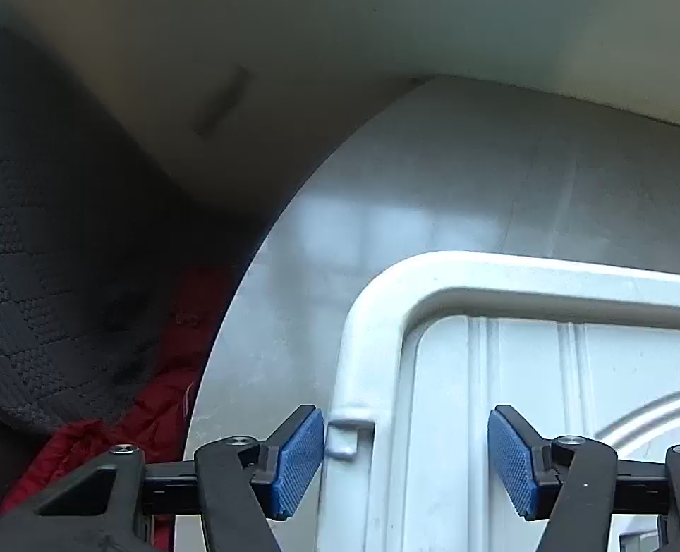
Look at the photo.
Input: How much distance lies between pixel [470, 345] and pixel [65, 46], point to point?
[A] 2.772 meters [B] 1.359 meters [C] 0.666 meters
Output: C
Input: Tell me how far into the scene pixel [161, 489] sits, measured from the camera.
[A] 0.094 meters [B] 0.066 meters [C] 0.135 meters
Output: A
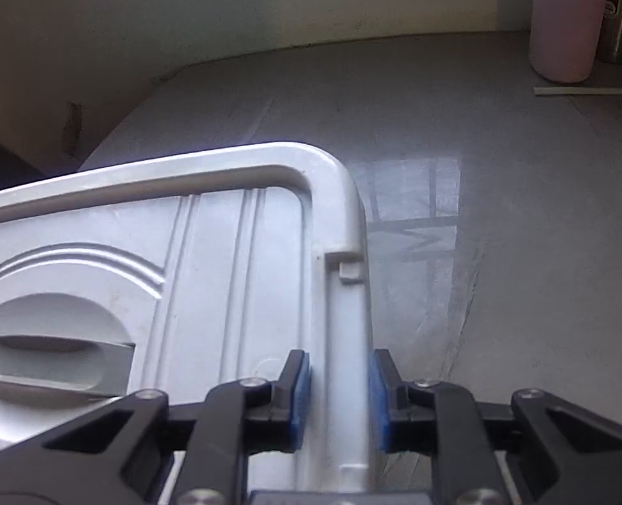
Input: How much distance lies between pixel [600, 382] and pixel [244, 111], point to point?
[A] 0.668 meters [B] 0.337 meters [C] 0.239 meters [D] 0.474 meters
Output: D
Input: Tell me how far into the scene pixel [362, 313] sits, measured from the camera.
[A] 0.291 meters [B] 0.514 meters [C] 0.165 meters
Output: C
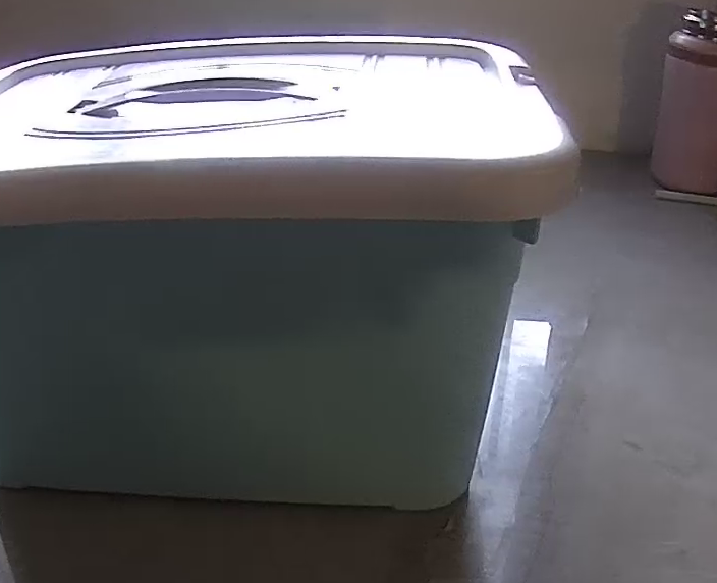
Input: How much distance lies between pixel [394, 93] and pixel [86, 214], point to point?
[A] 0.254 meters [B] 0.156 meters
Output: B
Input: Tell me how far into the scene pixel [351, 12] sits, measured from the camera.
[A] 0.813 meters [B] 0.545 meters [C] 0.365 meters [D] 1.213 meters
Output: A
